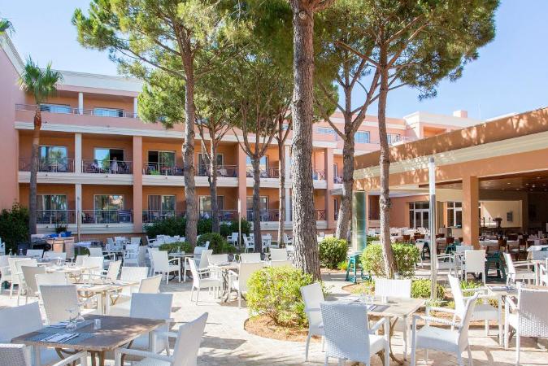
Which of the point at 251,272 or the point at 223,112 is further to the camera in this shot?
the point at 223,112

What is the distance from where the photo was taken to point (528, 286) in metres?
6.81

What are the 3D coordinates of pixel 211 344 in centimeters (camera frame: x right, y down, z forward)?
(-78, 203, 554)

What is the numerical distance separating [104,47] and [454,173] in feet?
36.1

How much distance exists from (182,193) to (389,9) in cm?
1703

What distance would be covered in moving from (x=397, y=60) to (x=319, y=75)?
2017 millimetres

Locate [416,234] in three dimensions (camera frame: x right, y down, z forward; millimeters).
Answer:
(5474, 1991, 16987)

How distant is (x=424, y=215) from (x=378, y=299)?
27.2m

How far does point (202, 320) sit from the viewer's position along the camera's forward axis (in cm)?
341

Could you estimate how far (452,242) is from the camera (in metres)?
14.8

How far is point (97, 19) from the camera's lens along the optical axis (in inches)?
545

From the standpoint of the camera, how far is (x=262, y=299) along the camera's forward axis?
6.36 m

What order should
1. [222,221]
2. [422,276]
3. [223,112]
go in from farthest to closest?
[222,221] → [223,112] → [422,276]

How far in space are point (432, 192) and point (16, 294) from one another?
337 inches

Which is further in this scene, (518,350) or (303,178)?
(303,178)

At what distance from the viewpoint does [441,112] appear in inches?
1410

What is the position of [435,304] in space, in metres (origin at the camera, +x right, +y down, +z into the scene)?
(2.47, 1.86, 6.70)

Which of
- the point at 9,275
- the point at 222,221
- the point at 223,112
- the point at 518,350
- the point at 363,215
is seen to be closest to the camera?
the point at 518,350

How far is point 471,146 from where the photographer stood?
12051 millimetres

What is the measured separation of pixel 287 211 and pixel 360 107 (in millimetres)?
13719

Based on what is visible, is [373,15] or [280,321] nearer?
[280,321]

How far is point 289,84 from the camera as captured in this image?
47.6 ft

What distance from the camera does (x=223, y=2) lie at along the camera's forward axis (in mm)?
9929
